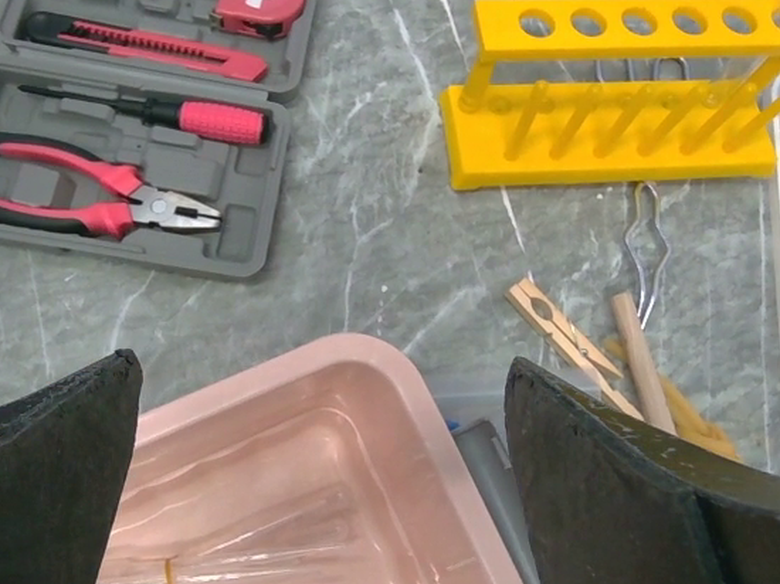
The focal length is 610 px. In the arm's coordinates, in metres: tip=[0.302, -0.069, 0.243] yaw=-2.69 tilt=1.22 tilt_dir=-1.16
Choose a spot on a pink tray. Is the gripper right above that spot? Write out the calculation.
Pink tray: at (325, 418)
Spot straight below the gripper: (294, 447)
Gap right in the image: about 0.016 m
Gap up in the image: about 0.015 m
Image right, in the arm's axes = (cos(yaw), sin(yaw)) = (cos(-2.69), sin(-2.69)) = (-0.900, -0.436)
Image up, in the arm's axes = (-sin(yaw), cos(yaw)) = (0.436, -0.900)
Move = gap right * image right + gap up * image up = 0.016 * (-0.900, -0.436) + 0.015 * (0.436, -0.900) = (-0.008, -0.020) m
Target = tip + move = (0.302, -0.069) + (-0.008, -0.020) = (0.294, -0.089) m
Distance to move = sqrt((-0.008)^2 + (-0.020)^2) = 0.022 m
Lined up (within 0.02 m)? 0.022 >= 0.02, so no
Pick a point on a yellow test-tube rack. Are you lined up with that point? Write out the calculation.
Yellow test-tube rack: at (538, 142)
Spot straight below the gripper: (294, 447)
Gap right in the image: about 0.158 m
Gap up in the image: about 0.205 m
Image right, in the arm's axes = (cos(yaw), sin(yaw)) = (cos(-2.69), sin(-2.69)) = (-0.900, -0.436)
Image up, in the arm's axes = (-sin(yaw), cos(yaw)) = (0.436, -0.900)
Move = gap right * image right + gap up * image up = 0.158 * (-0.900, -0.436) + 0.205 * (0.436, -0.900) = (-0.053, -0.253) m
Target = tip + move = (0.302, -0.069) + (-0.053, -0.253) = (0.249, -0.322) m
Distance to move = sqrt((-0.053)^2 + (-0.253)^2) = 0.258 m
Lined up (within 0.02 m)? 0.258 >= 0.02, so no
